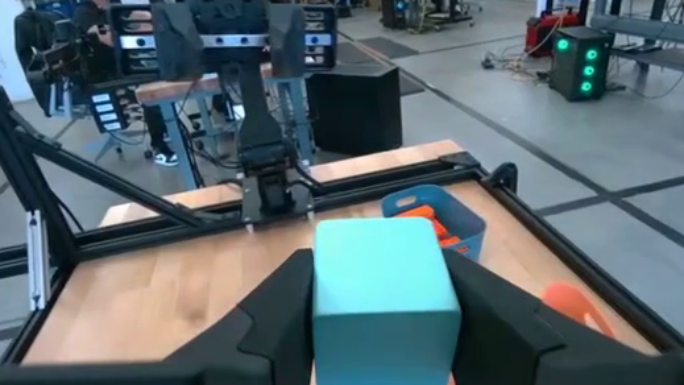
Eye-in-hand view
> Range to the spot at column 430, row 269? Tell me briefly.
Looks like 9.2 centimeters.
> Please compute the straight-line distance between the mint-green cube at column 384, row 301 and the spot at column 444, row 266. Tell me briefly.
About 1.8 centimeters.
> the depth at the spot at column 670, row 297? Answer in a sentence.
That's 157.1 centimeters.
